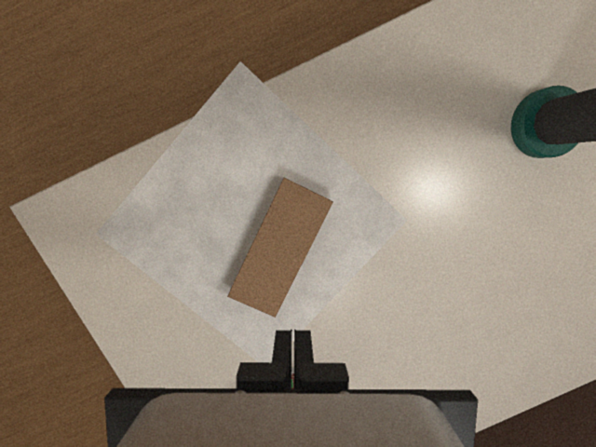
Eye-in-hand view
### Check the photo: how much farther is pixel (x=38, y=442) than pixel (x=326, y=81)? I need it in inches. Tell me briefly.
Roughly 36.7 inches farther from the camera.

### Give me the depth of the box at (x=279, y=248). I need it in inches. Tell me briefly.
16.3 inches from the camera.

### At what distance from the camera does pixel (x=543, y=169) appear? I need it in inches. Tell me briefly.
About 17.6 inches.

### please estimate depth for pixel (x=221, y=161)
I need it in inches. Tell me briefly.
It's about 16.7 inches away.

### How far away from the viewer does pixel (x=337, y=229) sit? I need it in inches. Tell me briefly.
17.6 inches or so.

